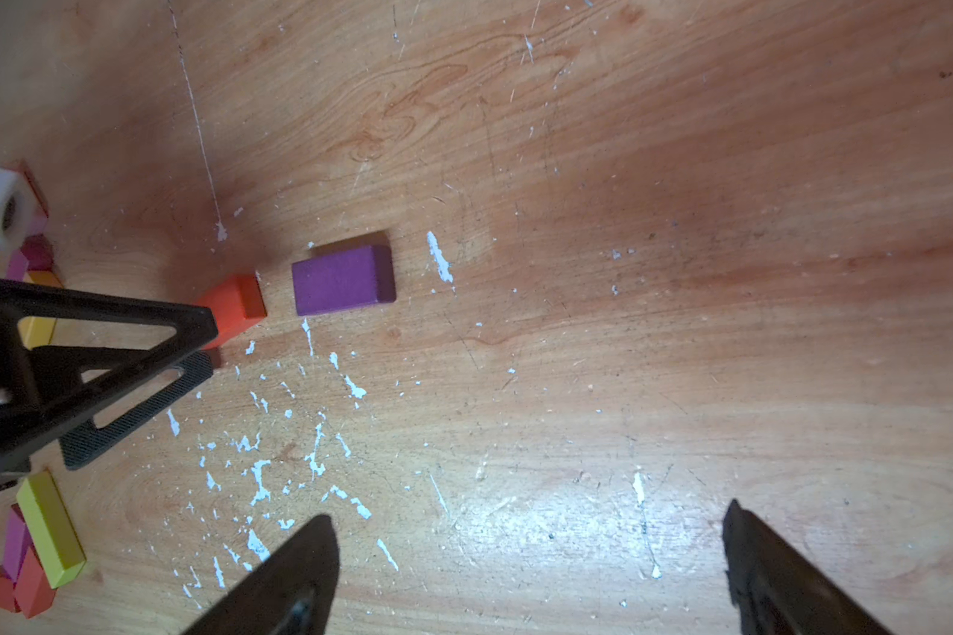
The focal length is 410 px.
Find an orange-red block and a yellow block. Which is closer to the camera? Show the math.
Orange-red block: at (236, 306), depth ≈ 24.7 cm
Yellow block: at (55, 525), depth ≈ 34.9 cm
Compare the depths: 24.7 < 34.9
Closer: orange-red block
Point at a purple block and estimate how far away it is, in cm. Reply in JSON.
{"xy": [340, 281], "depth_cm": 21.8}
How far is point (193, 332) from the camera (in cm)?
20.2
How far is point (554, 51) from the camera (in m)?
0.186
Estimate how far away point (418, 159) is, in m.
0.215
